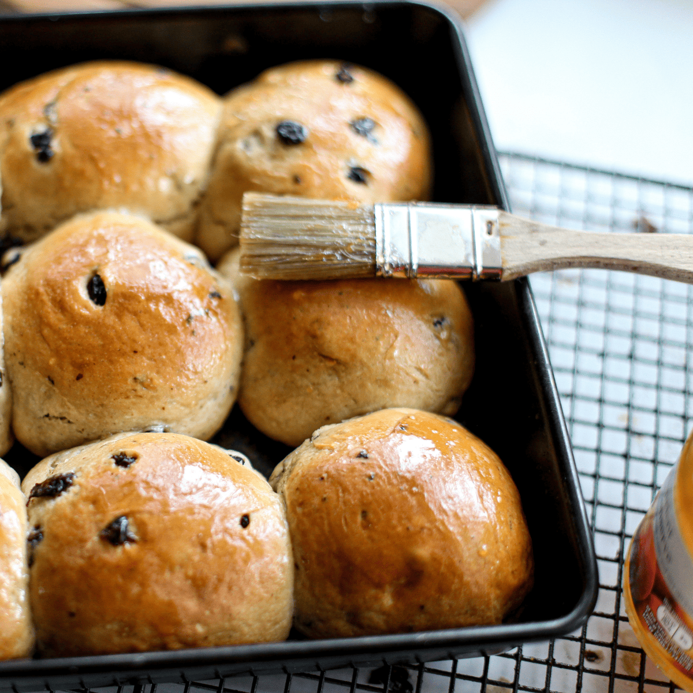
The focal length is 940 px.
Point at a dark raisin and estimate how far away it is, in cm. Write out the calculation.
Pixel: (52, 486)
Endpoints: (26, 502), (74, 476)
Size in pixels = sqrt((74 - 26)^2 + (502 - 476)^2) = 55 px
Actual size: about 1.5 cm
Depth = focal length * actual size / size in pixels = 940 * 1.5 / 55 = 25.6 cm
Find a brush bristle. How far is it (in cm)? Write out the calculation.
Pixel: (305, 238)
Endpoints: (240, 233), (375, 243)
Size in pixels = sqrt((375 - 240)^2 + (243 - 233)^2) = 135 px
Actual size: about 4.1 cm
Depth = focal length * actual size / size in pixels = 940 * 4.1 / 135 = 28.5 cm
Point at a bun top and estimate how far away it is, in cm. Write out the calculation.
Pixel: (402, 527)
Endpoints: (269, 481), (531, 562)
Size in pixels = sqrt((531 - 269)^2 + (562 - 481)^2) = 274 px
Actual size: about 7.8 cm
Depth = focal length * actual size / size in pixels = 940 * 7.8 / 274 = 26.8 cm
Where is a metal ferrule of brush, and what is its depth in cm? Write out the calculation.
Pixel: (437, 241)
Endpoints: (376, 235), (499, 246)
Size in pixels = sqrt((499 - 376)^2 + (246 - 235)^2) = 123 px
Actual size: about 3.8 cm
Depth = focal length * actual size / size in pixels = 940 * 3.8 / 123 = 29.0 cm
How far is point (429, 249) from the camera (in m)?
0.292
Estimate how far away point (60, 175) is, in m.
0.319
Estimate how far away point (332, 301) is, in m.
0.298
